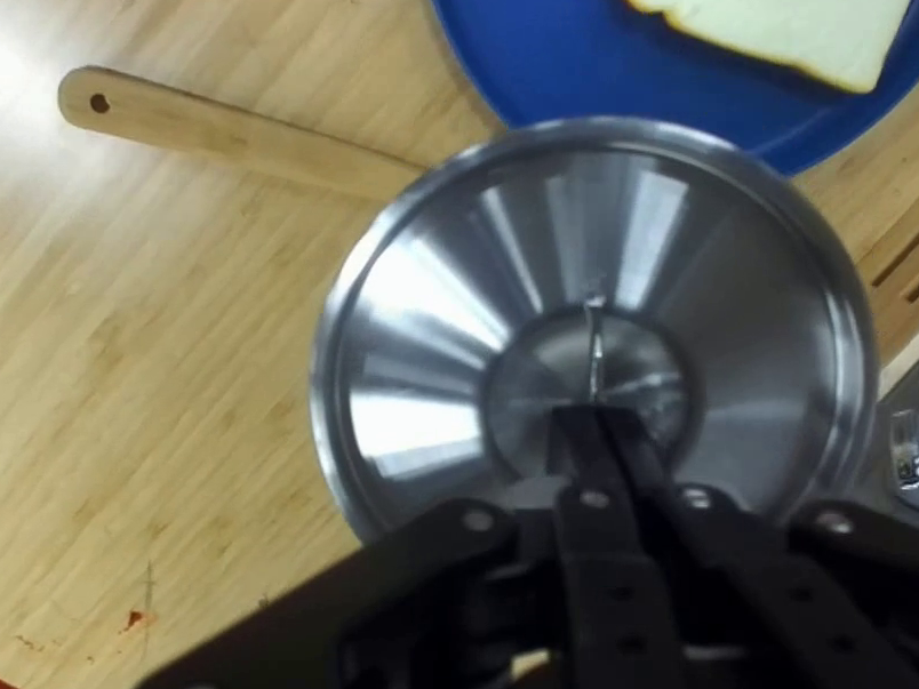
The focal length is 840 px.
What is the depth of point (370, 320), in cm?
19.1
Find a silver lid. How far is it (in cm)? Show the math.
Location: (726, 290)
Endpoints: (314, 341), (867, 303)
Apparent size = √((867 - 314)² + (341 - 303)²) = 554 px
Real size ≈ 12.2 cm
Depth = focal length · real size / apparent size = 840 · 12.2 / 554 = 18.5 cm
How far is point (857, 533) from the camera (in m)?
0.117
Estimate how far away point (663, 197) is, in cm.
18.2
